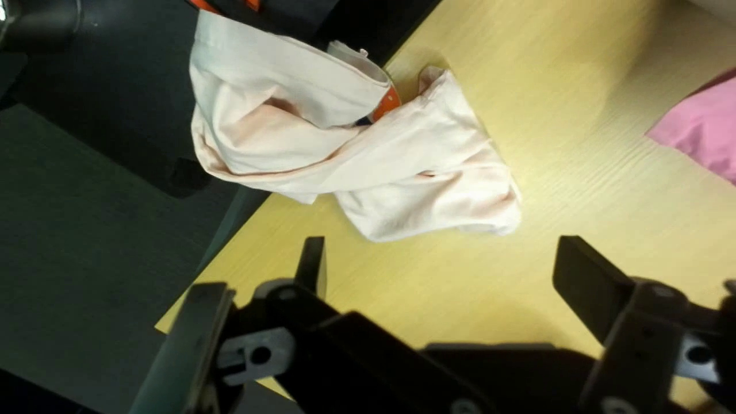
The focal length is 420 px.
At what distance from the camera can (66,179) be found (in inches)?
50.54

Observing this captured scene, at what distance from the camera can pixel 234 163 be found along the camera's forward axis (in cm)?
31.2

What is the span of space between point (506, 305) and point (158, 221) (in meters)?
1.204

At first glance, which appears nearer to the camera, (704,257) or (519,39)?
(519,39)

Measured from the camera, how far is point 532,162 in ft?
1.437

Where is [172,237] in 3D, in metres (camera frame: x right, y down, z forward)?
(-0.653, 0.096, 1.402)

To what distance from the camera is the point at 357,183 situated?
374mm

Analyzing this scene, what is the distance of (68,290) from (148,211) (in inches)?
17.95

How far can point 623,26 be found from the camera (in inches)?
14.90

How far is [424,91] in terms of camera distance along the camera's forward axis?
38.2 centimetres

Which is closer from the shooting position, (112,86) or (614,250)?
(112,86)

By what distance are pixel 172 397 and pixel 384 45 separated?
364 mm

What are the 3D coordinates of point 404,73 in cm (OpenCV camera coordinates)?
(3.3, -12.6, 39.6)

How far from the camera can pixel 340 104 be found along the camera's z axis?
30.7cm

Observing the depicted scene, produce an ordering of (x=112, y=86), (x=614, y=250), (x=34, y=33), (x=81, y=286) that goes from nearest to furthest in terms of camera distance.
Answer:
1. (x=34, y=33)
2. (x=112, y=86)
3. (x=614, y=250)
4. (x=81, y=286)

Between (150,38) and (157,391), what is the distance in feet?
0.973

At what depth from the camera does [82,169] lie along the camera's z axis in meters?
1.273

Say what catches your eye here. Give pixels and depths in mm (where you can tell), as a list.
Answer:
- peach shirt (425, 167): 396 mm
- pink shirt (704, 129)
